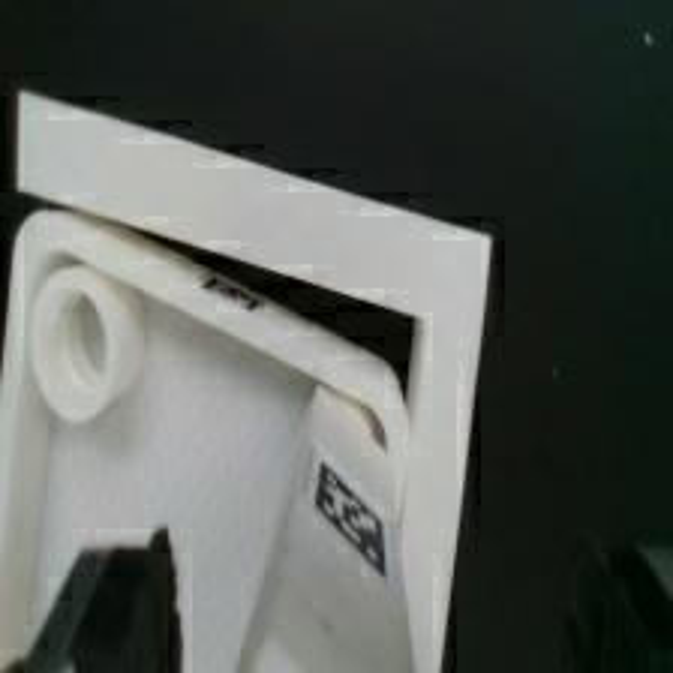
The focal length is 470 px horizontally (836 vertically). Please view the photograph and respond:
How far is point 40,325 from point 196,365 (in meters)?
0.058

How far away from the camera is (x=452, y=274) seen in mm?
177

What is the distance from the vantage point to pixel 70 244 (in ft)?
0.598

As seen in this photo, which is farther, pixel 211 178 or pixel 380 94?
pixel 380 94

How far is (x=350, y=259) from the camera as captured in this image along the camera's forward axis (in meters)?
0.178

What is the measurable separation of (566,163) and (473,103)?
0.136ft

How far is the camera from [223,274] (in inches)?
7.87

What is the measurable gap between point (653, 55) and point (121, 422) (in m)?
0.242

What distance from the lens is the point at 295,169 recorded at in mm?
202

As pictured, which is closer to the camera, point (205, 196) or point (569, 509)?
point (205, 196)

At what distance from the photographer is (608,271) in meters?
0.201

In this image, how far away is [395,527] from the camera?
143 mm

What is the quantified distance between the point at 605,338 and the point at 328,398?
120 mm

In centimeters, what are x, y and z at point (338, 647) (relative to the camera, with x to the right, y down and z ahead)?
(-0.1, 3.4, 9.0)

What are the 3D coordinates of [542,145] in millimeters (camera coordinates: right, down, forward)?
(84, -44, 199)

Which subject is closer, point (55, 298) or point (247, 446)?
point (55, 298)

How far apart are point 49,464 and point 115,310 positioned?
0.061 meters

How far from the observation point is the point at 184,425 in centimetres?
21.0

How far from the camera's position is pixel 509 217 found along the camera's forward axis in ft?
0.660

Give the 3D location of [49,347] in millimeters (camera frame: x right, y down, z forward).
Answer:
(-114, 3, 186)

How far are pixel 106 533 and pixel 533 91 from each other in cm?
21.5
